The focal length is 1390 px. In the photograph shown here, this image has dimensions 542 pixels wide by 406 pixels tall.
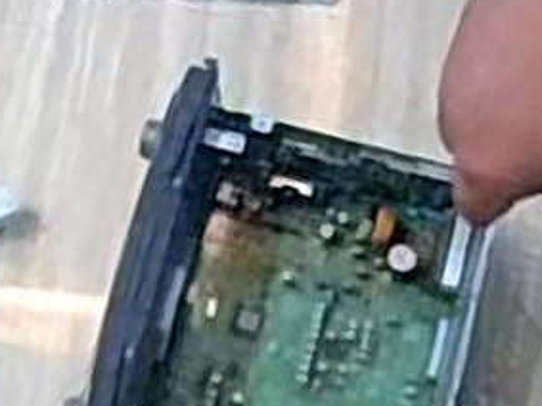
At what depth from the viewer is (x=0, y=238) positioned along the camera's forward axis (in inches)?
31.69

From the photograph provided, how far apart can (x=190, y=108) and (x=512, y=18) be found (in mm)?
303

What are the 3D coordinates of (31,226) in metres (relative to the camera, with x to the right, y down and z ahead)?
(-0.138, 0.014, 0.809)

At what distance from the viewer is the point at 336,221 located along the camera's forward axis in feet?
2.56

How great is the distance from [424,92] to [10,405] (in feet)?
0.97

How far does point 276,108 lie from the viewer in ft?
2.71

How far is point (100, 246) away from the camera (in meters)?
0.81

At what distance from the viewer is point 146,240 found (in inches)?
26.43

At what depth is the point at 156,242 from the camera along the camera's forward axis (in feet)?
2.20

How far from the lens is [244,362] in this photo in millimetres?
766

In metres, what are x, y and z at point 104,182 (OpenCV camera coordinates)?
(-0.098, -0.012, 0.822)

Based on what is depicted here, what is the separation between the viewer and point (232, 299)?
0.77 meters

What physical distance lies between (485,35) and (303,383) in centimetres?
37.3

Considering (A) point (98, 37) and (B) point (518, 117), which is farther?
(A) point (98, 37)

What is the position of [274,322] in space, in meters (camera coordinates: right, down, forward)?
(0.002, 0.066, 0.772)

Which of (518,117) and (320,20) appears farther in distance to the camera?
(320,20)

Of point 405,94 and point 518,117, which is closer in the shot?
point 518,117

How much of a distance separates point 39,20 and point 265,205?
0.609 ft

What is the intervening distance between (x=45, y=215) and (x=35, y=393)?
4.03 inches

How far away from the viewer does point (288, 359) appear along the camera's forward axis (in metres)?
0.77
